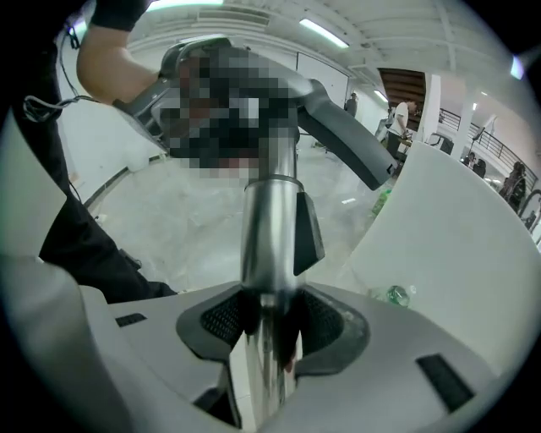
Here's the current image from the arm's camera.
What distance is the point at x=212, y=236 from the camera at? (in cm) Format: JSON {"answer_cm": 69.4}
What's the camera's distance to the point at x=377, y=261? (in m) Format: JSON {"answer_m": 0.437}
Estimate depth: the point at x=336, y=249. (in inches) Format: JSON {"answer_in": 25.8}
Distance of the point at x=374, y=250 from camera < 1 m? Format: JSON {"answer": true}
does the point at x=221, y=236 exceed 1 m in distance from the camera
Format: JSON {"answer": false}
